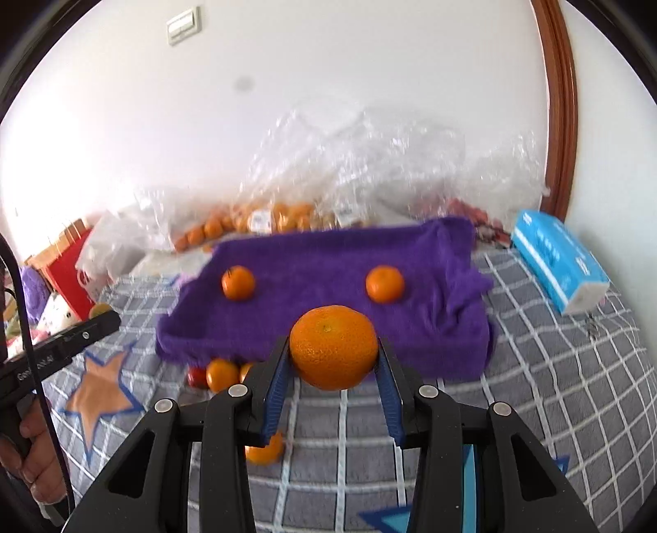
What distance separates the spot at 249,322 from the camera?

Depth: 27.4 cm.

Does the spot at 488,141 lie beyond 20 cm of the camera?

Yes.

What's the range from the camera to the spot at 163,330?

About 22.6 cm from the camera.

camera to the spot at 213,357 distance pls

21.6 cm from the camera.

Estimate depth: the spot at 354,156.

Approximately 36.5 cm.

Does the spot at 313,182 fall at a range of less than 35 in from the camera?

Yes.

